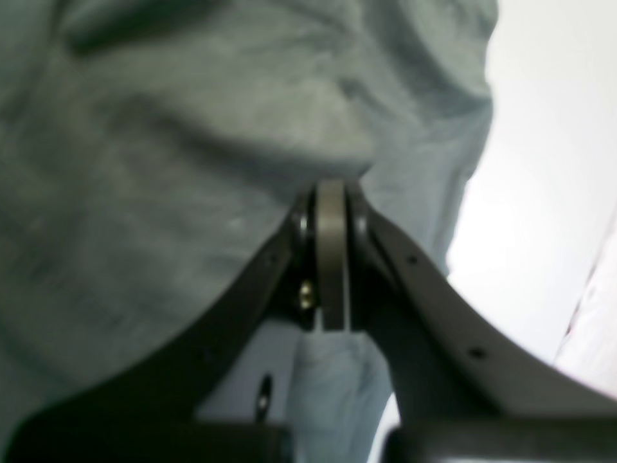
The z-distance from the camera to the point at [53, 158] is 11.1 cm.
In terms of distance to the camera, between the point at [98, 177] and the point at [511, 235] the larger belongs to the point at [511, 235].
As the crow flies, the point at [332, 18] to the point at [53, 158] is 12.4 cm.
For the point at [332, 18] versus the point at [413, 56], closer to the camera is the point at [332, 18].
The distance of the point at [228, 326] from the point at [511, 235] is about 31.7 cm.
